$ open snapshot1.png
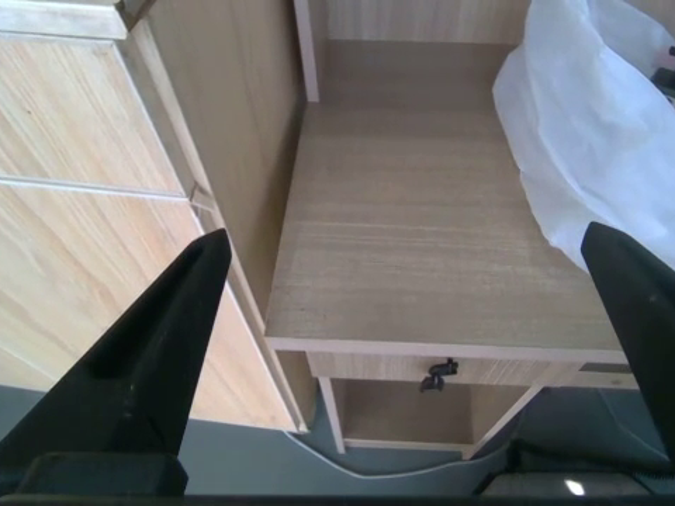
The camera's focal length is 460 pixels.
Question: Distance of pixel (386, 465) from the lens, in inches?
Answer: 40.4 inches

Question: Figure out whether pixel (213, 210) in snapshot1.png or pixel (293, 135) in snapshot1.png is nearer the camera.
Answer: Pixel (213, 210) in snapshot1.png

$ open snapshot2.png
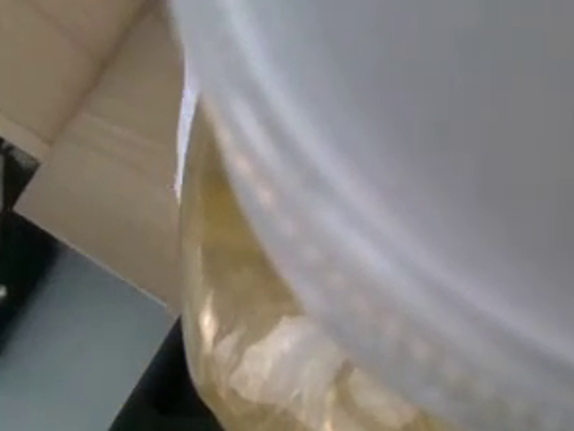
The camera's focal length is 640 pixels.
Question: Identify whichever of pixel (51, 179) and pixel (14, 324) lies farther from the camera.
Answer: Pixel (14, 324)

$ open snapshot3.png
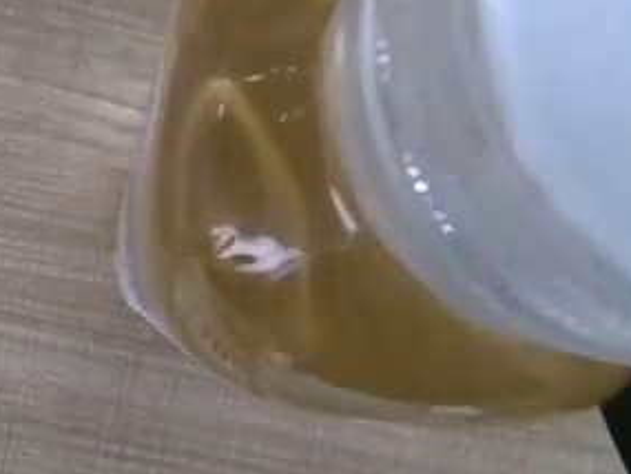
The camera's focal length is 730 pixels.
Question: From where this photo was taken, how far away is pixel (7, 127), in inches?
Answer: 7.8 inches

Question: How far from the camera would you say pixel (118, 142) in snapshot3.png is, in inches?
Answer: 8.2 inches

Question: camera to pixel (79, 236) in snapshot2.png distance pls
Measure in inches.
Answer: 27.2 inches

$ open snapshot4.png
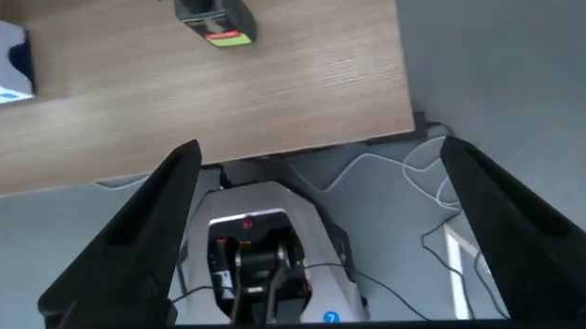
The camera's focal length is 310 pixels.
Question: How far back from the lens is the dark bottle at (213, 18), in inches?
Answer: 13.1 inches

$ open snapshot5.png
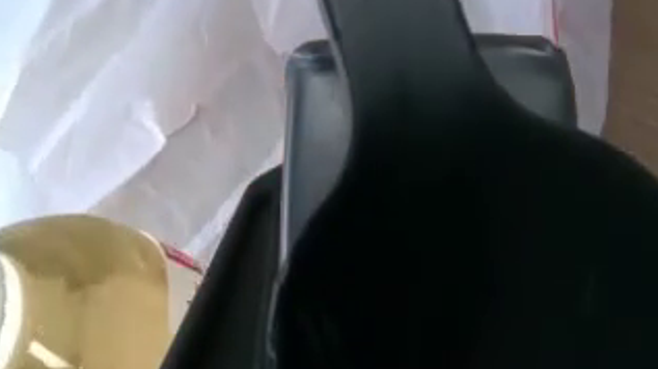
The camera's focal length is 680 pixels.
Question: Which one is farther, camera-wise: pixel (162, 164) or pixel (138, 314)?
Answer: Pixel (162, 164)

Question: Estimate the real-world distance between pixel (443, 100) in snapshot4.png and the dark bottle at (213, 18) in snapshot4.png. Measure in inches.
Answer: 39.4 inches

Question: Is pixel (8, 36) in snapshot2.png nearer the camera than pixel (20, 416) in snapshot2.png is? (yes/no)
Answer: Yes

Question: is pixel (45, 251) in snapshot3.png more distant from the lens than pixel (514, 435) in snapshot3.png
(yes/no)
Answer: No

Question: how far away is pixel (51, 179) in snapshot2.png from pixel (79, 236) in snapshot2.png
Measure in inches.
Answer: 4.1 inches

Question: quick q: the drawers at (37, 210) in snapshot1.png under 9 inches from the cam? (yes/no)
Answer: No

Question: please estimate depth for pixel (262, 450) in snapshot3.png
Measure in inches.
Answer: 8.4 inches

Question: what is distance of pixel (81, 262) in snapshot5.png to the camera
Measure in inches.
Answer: 5.4 inches

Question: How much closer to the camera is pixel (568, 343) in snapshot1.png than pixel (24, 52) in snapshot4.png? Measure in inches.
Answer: 3.1 inches

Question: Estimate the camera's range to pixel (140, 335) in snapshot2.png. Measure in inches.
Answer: 66.3 inches

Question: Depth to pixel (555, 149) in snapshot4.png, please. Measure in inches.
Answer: 40.9 inches

